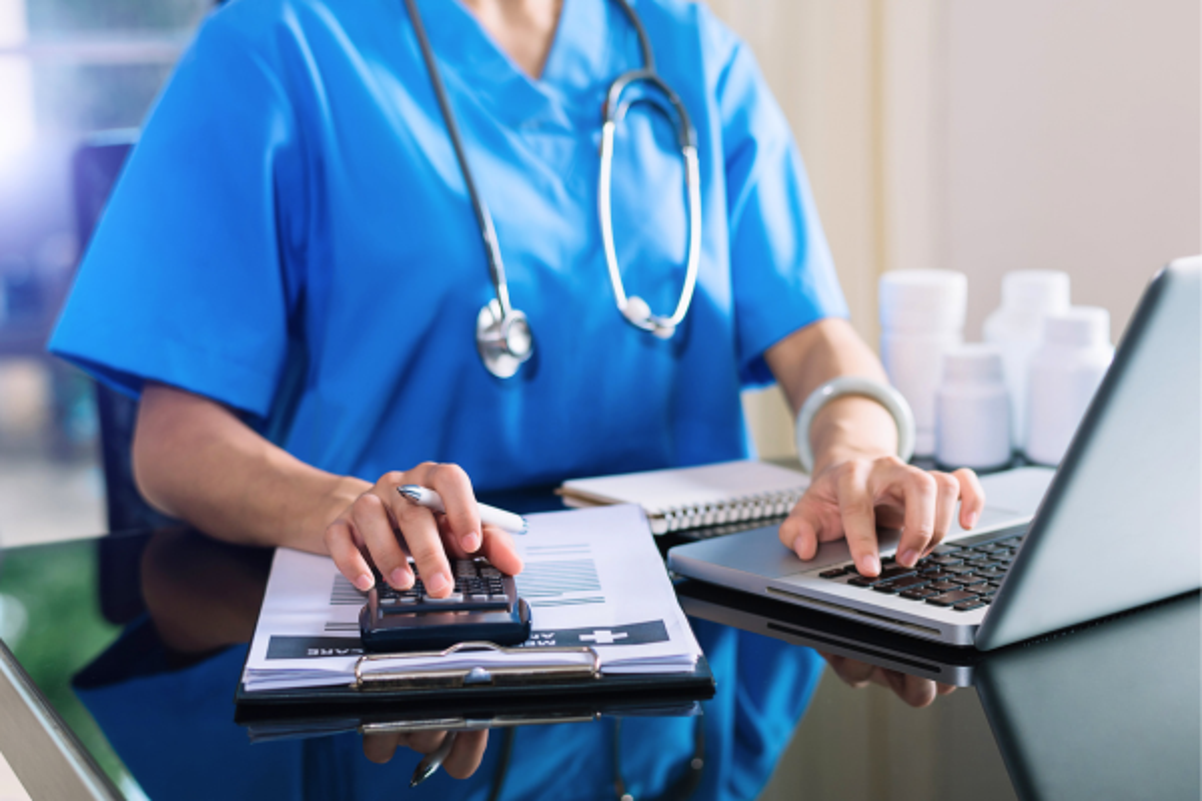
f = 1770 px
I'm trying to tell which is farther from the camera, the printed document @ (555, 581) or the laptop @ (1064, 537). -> The printed document.
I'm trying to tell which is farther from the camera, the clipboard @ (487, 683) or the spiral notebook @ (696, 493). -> The spiral notebook.
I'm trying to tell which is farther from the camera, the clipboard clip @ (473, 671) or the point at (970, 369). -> The point at (970, 369).
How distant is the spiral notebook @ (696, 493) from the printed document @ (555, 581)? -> 24.4 centimeters.
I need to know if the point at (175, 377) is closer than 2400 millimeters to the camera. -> Yes.
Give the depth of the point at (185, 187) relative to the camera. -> 120.8 centimeters.
